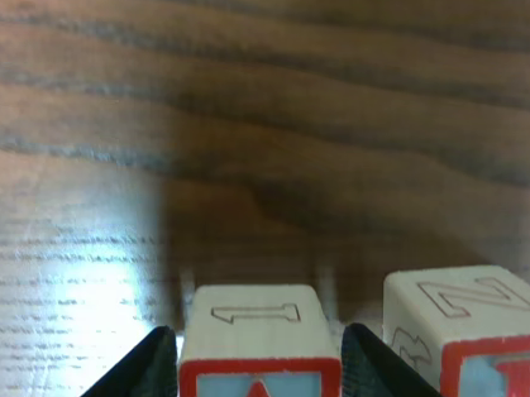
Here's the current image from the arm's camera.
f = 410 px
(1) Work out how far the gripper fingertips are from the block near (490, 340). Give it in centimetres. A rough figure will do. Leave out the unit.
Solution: 5
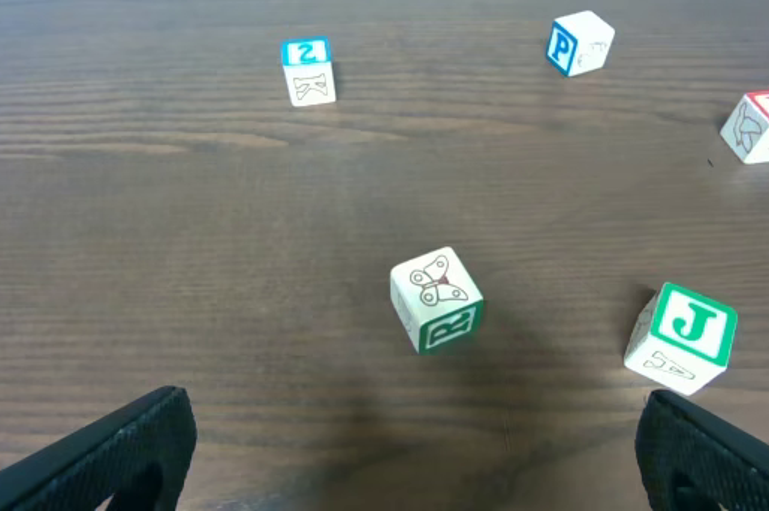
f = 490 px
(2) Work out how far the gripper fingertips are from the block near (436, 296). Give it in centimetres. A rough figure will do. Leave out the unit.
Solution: 11
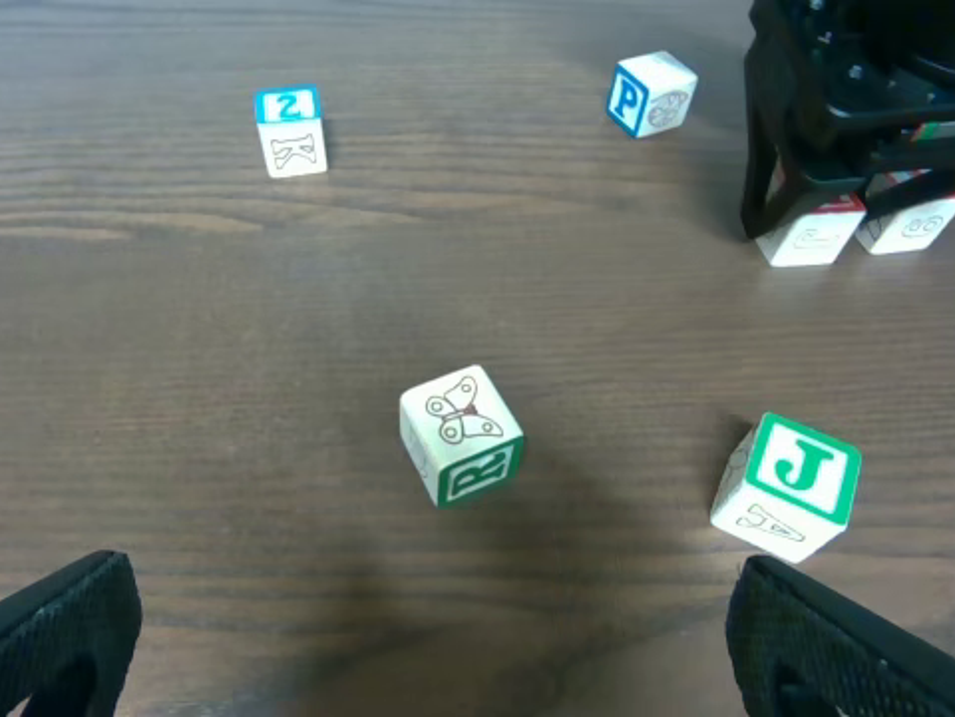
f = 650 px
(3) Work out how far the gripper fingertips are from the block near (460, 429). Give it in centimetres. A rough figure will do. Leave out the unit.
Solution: 11
